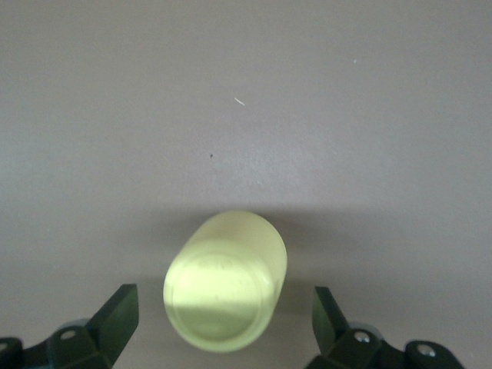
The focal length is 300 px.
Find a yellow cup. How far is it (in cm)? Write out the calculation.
Pixel: (224, 278)
Edges: (173, 261), (277, 299)
Size in the image = √((277 − 173)² + (299 − 261)²) = 111 px
Actual size ≈ 5.5 cm
Distance from the camera = focal length × actual size / size in the image = 300 × 5.5 / 111 = 14.9 cm
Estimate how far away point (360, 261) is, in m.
0.220
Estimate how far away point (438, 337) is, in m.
0.214
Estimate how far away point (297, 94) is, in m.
0.228
